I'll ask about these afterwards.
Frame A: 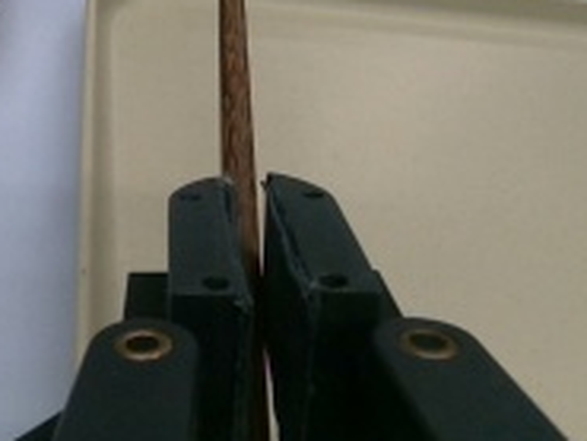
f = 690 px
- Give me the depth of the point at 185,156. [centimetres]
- 18.1 centimeters
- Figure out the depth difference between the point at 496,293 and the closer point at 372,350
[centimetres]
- 10.7 centimeters
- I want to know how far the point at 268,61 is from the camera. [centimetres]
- 21.9 centimeters
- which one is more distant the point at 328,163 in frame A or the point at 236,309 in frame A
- The point at 328,163 in frame A
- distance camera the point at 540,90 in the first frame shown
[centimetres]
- 25.1 centimeters
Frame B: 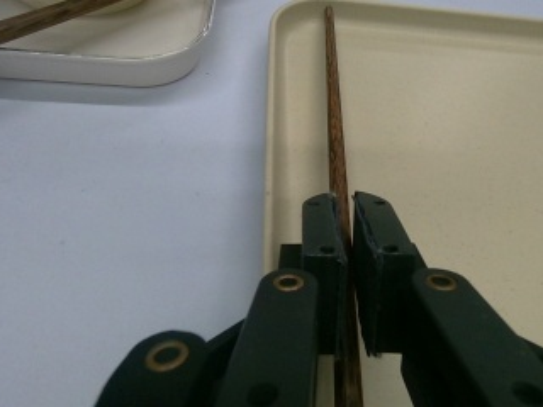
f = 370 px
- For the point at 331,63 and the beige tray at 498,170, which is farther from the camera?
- The point at 331,63
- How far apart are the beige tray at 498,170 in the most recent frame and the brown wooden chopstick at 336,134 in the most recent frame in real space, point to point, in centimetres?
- 7.0 centimeters
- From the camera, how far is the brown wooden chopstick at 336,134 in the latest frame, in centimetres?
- 14.2 centimeters
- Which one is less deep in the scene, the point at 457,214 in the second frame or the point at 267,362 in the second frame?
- The point at 267,362 in the second frame
